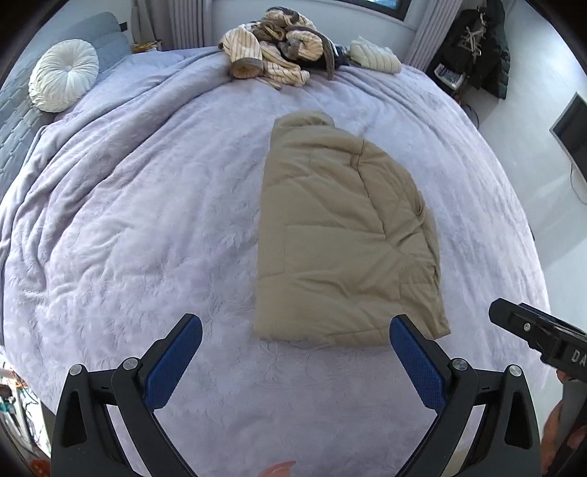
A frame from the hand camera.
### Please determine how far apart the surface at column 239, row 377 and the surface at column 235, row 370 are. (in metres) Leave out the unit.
0.011

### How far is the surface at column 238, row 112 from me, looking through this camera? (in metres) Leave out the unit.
0.528

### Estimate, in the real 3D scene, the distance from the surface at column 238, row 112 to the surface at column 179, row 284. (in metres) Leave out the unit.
0.484

